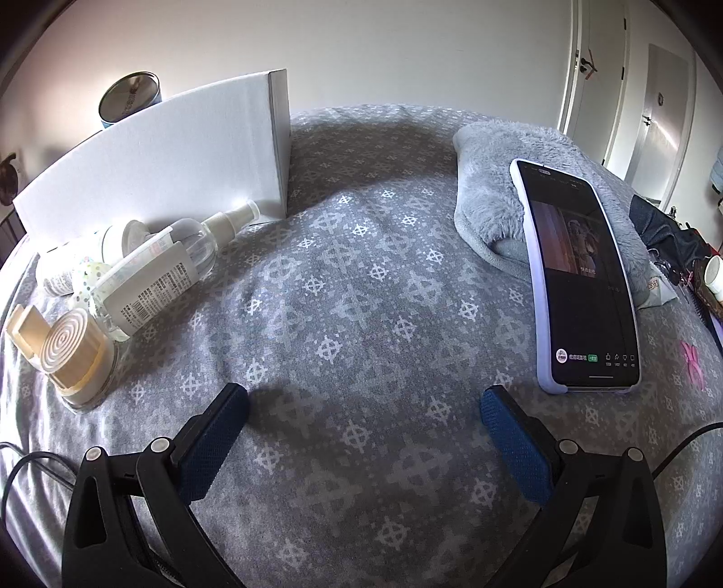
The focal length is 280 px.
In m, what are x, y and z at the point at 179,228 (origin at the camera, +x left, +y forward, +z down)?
(0.123, 0.153, -0.051)

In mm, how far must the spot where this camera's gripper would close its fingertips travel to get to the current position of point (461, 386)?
57

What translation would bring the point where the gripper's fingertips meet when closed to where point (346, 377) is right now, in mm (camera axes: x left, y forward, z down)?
(10, 23, 4)

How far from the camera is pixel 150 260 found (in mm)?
137

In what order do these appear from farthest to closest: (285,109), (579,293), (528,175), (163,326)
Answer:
(285,109)
(528,175)
(163,326)
(579,293)

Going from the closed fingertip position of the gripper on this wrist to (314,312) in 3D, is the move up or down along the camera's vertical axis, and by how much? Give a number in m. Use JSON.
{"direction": "up", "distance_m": 0.031}

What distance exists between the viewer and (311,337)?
17.0cm

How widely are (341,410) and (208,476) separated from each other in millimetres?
80

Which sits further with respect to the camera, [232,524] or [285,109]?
[285,109]

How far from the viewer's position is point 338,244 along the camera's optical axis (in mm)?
226

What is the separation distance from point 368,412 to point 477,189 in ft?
0.663

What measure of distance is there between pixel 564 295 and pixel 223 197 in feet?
0.984

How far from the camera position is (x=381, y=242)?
22.5 cm

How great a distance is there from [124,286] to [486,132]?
0.396 m

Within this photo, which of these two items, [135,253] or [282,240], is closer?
[135,253]

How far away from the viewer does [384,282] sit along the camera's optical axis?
0.197 meters

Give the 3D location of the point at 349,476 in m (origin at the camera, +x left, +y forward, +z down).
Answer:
(0.007, 0.116, 0.082)

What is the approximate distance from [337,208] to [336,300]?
0.381 ft

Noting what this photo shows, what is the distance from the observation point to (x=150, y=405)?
135 mm

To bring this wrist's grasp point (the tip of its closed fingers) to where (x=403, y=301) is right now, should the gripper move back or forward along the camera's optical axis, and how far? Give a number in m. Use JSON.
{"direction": "forward", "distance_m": 0.056}

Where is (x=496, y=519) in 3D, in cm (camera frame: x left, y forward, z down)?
(-6.5, 9.4, 10.4)

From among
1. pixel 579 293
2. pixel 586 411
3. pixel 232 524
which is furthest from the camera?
pixel 579 293

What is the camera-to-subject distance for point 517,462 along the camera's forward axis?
7.8cm

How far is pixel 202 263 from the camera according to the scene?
0.168 metres

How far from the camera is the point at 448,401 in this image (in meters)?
0.141

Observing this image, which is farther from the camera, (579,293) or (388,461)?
(579,293)

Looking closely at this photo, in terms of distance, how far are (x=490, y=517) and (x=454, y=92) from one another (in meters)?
1.498
